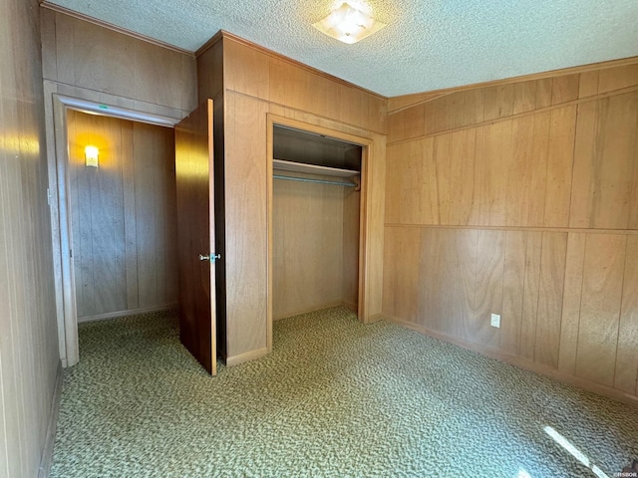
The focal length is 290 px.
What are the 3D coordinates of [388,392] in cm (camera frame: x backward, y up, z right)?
(-212, -112, 50)

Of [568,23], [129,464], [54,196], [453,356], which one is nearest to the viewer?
[129,464]

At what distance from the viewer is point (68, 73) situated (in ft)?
7.16

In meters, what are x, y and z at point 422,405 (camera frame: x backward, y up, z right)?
(-1.98, -1.13, 0.70)

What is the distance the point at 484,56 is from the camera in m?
2.27

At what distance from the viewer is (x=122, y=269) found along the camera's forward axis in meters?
3.58

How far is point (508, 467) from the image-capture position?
1.50 m

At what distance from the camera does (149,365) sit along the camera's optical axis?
240 cm

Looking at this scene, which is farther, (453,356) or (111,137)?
(111,137)

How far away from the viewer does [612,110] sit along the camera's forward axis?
209 cm

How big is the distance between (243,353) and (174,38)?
2.68 meters

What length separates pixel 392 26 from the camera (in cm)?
201

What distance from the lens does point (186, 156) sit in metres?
2.47

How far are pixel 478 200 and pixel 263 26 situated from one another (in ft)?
7.64

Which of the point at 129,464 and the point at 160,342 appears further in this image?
the point at 160,342

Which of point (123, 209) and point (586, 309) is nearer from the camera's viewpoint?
point (586, 309)

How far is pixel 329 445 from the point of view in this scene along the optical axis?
1.63 metres

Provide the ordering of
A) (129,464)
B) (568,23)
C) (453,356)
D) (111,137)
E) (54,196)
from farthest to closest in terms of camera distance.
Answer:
1. (111,137)
2. (453,356)
3. (54,196)
4. (568,23)
5. (129,464)

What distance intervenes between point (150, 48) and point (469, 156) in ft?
9.83

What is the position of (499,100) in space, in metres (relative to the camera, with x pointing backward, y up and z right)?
(-2.62, 1.25, 1.62)

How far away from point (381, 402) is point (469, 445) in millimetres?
555

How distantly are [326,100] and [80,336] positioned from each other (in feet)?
11.2

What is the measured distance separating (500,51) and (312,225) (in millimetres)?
2536
